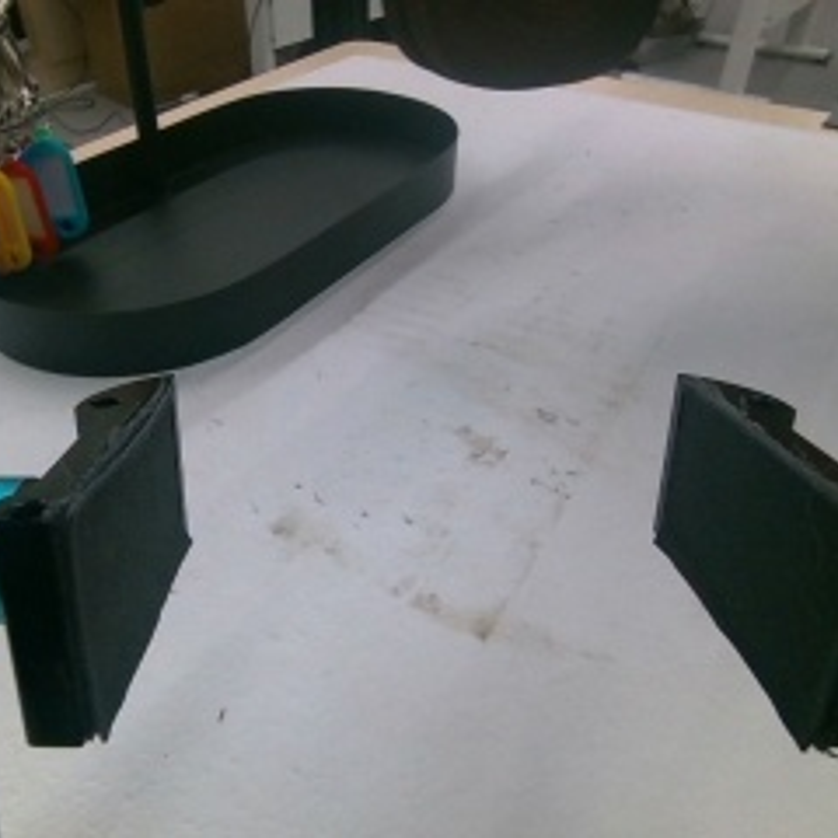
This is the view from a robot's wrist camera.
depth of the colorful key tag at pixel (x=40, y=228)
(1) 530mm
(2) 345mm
2

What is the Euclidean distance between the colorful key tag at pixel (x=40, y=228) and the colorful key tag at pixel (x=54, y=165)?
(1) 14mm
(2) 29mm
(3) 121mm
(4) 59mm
2

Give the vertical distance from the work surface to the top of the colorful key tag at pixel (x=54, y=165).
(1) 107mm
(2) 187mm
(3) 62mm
3

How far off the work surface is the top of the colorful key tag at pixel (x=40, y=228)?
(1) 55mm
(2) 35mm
1

